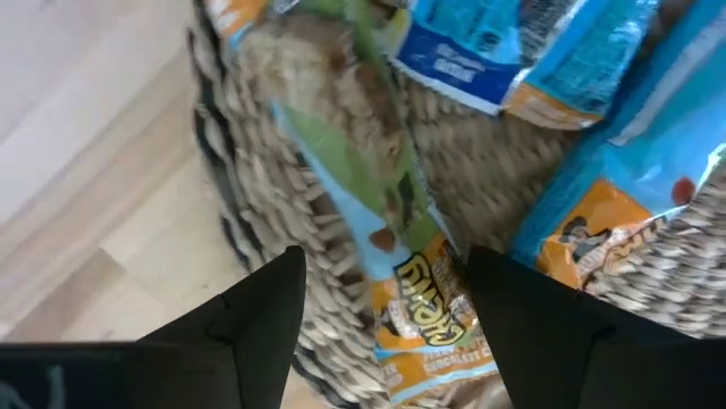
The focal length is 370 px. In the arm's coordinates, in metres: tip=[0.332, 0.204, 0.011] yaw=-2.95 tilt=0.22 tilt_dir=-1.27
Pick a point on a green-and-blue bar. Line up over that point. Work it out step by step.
Green-and-blue bar: at (411, 273)
Spot straight below the gripper: (396, 264)
Gap right in the image ~ 0.004 m
Gap up in the image ~ 0.000 m
Image right, in the arm's axes = (cos(yaw), sin(yaw)) = (cos(-2.95), sin(-2.95)) = (-0.982, -0.190)
Image up, in the arm's axes = (-sin(yaw), cos(yaw)) = (0.190, -0.982)
Move = gap right * image right + gap up * image up = 0.004 * (-0.982, -0.190) + 0.000 * (0.190, -0.982) = (-0.004, -0.001) m
New position = tip + move = (0.332, 0.204) + (-0.004, -0.001) = (0.328, 0.203) m
Distance to move = sqrt((-0.004)**2 + (-0.001)**2) = 0.004 m
Lined up before the move (within 0.02 m)? 0.004 < 0.02, so yes
